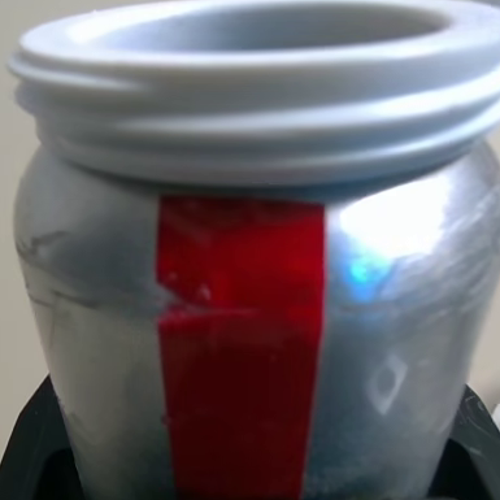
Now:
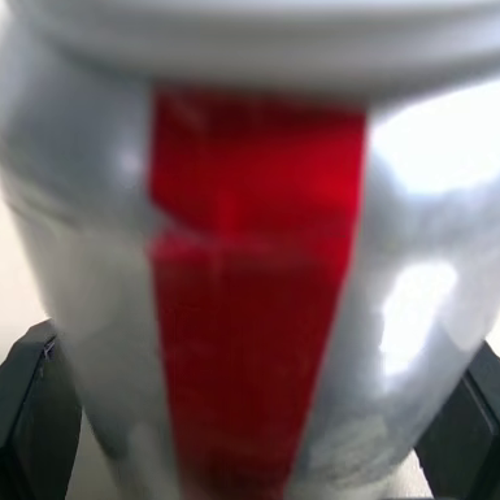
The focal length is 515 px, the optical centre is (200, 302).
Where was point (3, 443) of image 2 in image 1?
on the gripper
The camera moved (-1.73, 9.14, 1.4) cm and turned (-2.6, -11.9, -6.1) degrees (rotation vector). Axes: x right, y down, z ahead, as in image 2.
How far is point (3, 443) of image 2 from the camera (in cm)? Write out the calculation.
In image 1: it moves with the camera, so can't triangulate
Depth ~ 8.0 cm
